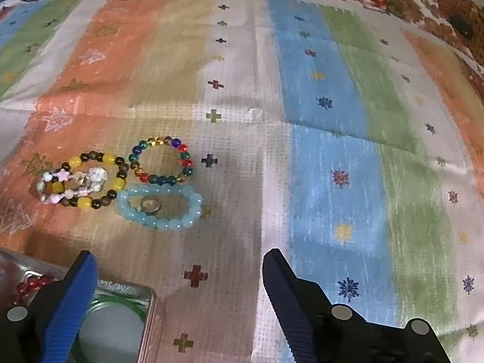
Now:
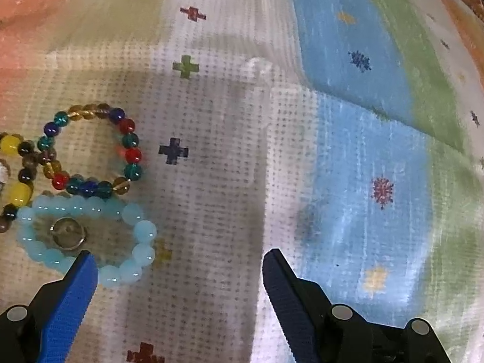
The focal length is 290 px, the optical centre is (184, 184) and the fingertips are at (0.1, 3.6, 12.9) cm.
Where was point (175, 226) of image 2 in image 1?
[212, 196]
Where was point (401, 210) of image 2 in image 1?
[357, 189]
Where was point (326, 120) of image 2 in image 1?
[297, 138]
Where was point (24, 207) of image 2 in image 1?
[121, 191]
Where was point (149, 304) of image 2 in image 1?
[198, 240]
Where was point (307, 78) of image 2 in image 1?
[286, 117]
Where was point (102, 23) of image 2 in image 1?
[161, 90]
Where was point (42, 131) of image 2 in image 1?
[130, 151]
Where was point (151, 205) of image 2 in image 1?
[198, 187]
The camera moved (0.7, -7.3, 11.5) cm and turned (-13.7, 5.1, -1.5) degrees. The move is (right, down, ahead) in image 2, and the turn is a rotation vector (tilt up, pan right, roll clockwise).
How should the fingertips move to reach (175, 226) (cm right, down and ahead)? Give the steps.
In image 1: (212, 196)
Lens distortion: small
Without the rotation = (212, 196) rotated by (13.7, -5.1, 1.5) degrees = (187, 126)
Disparity in y = 126 - 226 = -100 px
Pixels from centre = 126 - 184 = -58 px
Depth = (focal length · move down - pixels from centre · move ahead) / disparity = (290 · (-7.3) - (-58) · 11.5) / (-100) = (-2117 - (-667)) / (-100) = -1450 / (-100) = 14.5 cm
Right of the camera = (x - centre x) · depth / focal length = (175 - 184) · 14.5 / 290 = -0.5 cm
Down from the camera = (y - centre y) · depth / focal length = (226 - 184) · 14.5 / 290 = 2.1 cm
From the fingertips = (right, down, depth) - fingertips = (-0.5, 2.1, 14.5) - (0.1, 3.6, 12.9) = (-0.6, -1.5, 1.6) cm
Between the fingers? no
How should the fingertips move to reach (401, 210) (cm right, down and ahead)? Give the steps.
In image 1: (357, 189)
Lens distortion: noticeable, but triangulation still works here
Without the rotation = (357, 189) rotated by (13.7, -5.1, 1.5) degrees = (328, 124)
Disparity in y = 124 - 210 = -86 px
Pixels from centre = 124 - 184 = -60 px
Depth = (focal length · move down - pixels from centre · move ahead) / disparity = (290 · (-7.3) - (-60) · 11.5) / (-86) = (-2117 - (-690)) / (-86) = -1427 / (-86) = 16.6 cm
Right of the camera ≈ 15.7 cm
Down from the camera ≈ 1.8 cm
From the fingertips = (right, down, depth) - fingertips = (15.7, 1.8, 16.6) - (0.1, 3.6, 12.9) = (15.6, -1.8, 3.7) cm
Between the fingers? no
